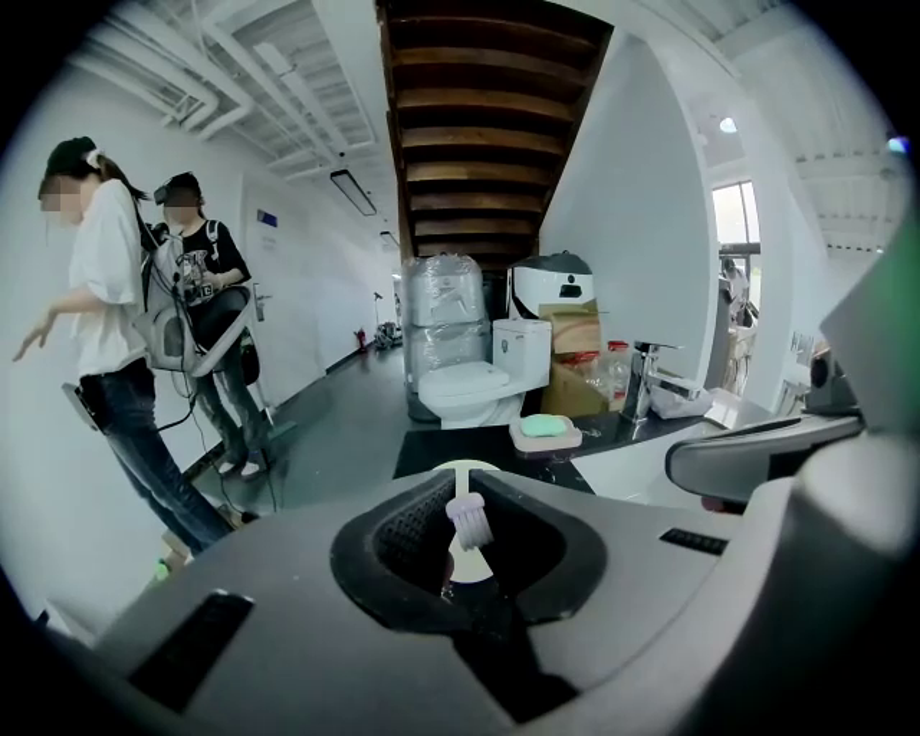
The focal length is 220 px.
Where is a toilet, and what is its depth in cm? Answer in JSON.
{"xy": [470, 394], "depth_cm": 98.6}
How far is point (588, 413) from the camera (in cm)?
82.0
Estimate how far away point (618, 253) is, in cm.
108.7
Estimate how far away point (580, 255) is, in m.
1.45
